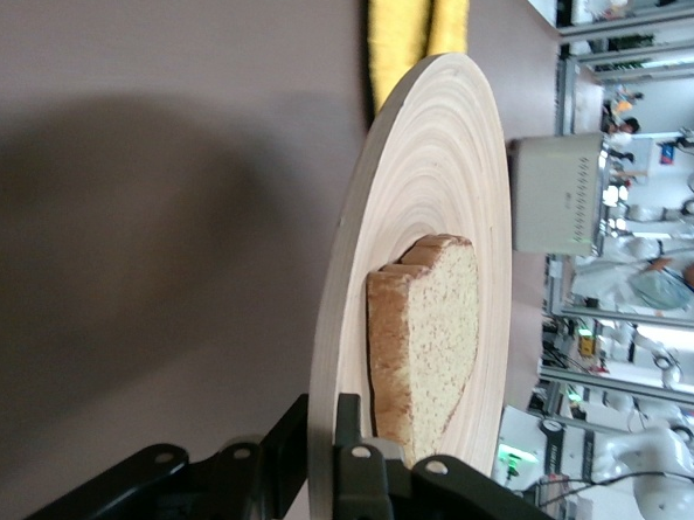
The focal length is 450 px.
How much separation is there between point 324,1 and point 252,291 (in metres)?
0.231

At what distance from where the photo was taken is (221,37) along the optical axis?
0.878ft

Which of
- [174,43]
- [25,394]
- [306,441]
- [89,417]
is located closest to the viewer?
[306,441]

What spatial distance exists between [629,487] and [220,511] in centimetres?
118.2

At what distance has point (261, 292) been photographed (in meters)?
0.313

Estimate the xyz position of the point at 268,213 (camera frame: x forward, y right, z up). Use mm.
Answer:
(314, -54, 32)

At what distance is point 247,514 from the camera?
0.089 m

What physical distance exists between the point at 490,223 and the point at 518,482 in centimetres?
93.4

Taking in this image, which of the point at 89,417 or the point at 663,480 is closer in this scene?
the point at 89,417

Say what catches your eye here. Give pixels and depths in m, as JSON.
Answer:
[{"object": "plate", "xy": [430, 214], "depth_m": 0.258}, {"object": "bread", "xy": [436, 332], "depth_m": 0.232}]

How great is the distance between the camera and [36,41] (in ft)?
0.607

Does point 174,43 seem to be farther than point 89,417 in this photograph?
Yes

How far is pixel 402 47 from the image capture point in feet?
1.445

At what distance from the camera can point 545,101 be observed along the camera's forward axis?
4.346 feet

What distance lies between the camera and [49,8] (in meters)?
0.188

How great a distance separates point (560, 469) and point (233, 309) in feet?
3.295

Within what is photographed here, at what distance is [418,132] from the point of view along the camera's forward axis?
0.730 feet

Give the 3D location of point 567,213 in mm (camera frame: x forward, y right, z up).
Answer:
(902, 442, 94)
